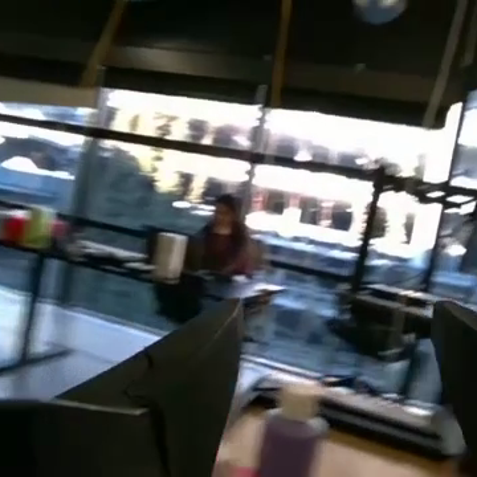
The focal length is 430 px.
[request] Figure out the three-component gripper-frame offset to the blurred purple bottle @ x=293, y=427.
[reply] Left by 1.3 cm; down by 19.2 cm; forward by 16.6 cm.
